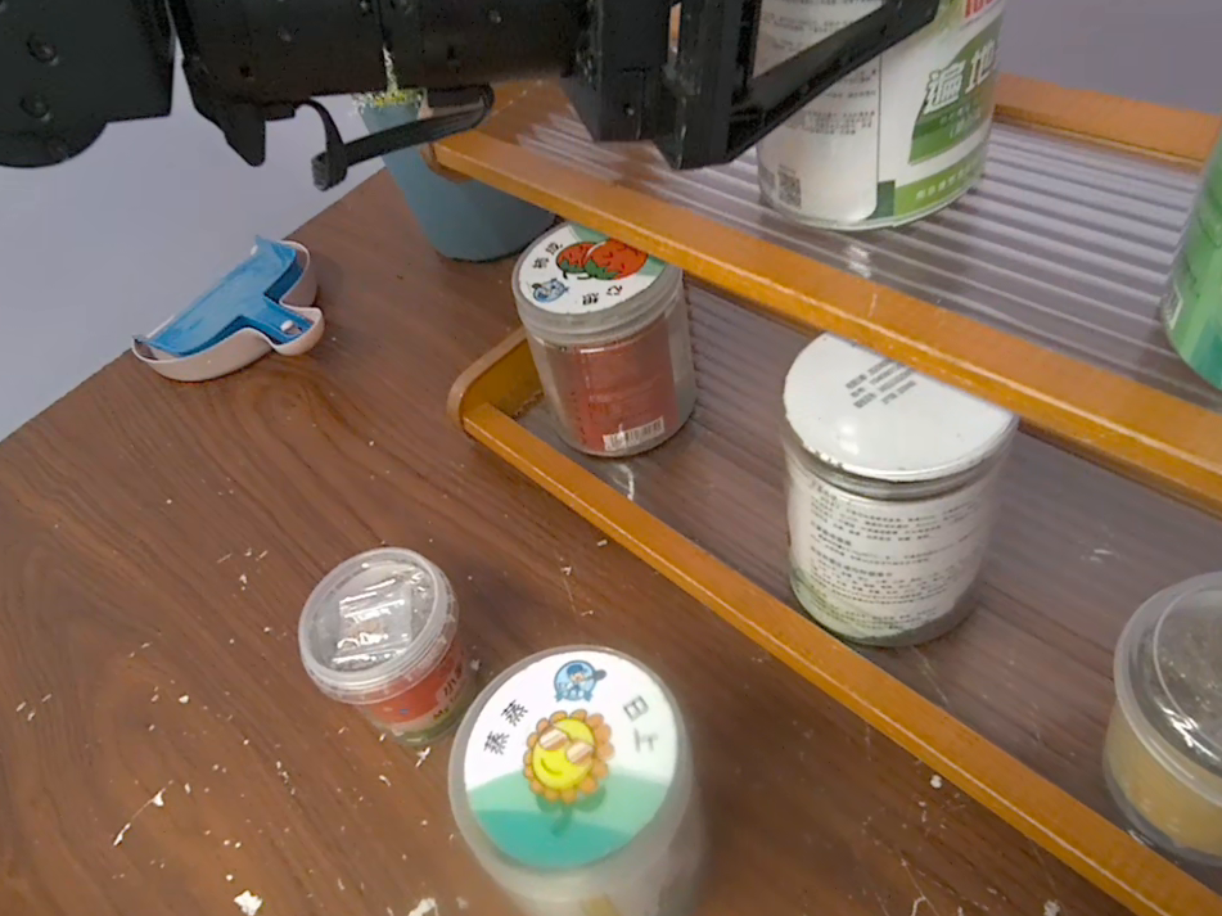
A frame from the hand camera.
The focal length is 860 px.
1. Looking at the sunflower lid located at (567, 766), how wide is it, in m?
about 0.077m
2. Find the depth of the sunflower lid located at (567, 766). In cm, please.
about 29.6cm
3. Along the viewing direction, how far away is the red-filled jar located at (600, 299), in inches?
about 16.1in
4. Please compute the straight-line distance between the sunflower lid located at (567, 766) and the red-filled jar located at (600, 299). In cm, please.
about 21.6cm
